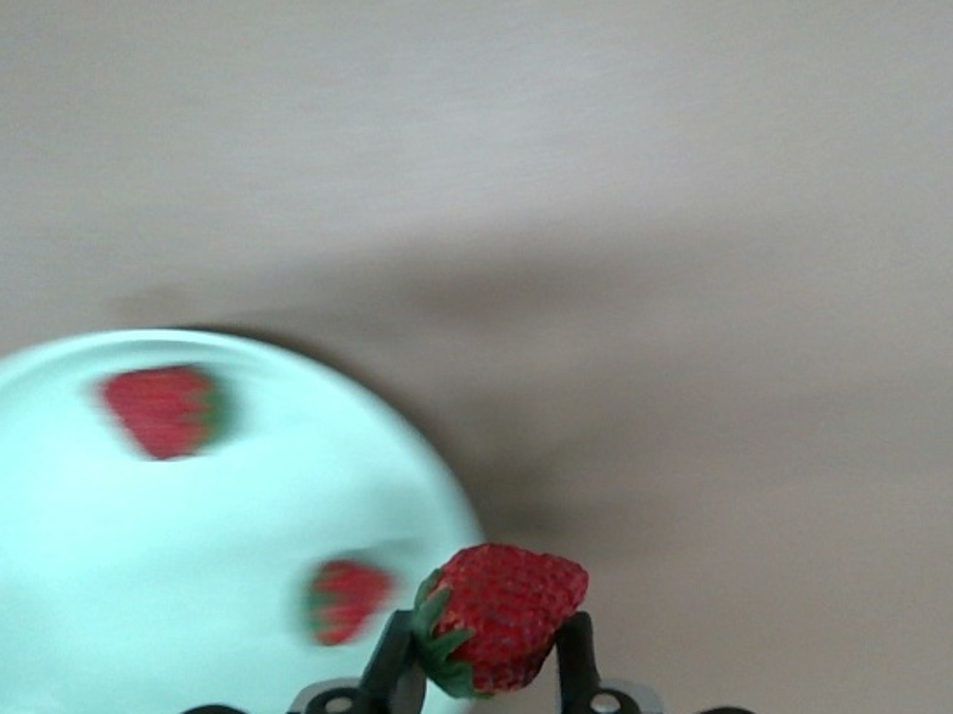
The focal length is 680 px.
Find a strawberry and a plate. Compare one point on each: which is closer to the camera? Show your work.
Strawberry: at (492, 613), depth ≈ 14.4 cm
Plate: at (137, 583), depth ≈ 24.9 cm
Comparison: 14.4 < 24.9
Closer to the camera: strawberry
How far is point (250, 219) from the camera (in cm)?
22.6
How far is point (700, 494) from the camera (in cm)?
26.6
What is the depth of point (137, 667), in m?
0.26
